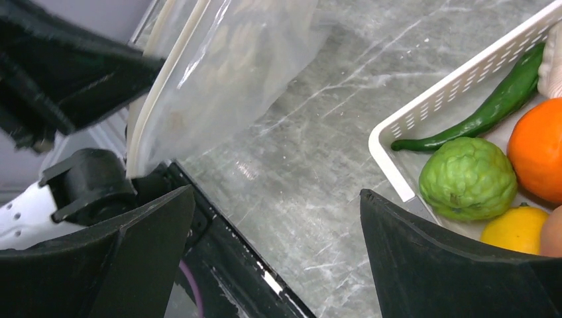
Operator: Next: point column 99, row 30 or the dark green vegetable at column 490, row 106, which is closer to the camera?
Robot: the dark green vegetable at column 490, row 106
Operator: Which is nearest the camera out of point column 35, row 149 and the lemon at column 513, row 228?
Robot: point column 35, row 149
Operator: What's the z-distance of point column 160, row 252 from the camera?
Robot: 0.109 m
